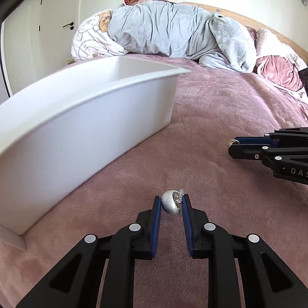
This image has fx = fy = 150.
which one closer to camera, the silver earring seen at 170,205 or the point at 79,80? the silver earring seen at 170,205
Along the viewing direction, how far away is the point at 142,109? 6.2 in
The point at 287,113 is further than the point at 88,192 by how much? 4.6 in
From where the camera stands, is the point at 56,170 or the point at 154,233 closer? the point at 154,233
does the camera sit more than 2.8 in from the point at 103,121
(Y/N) Y
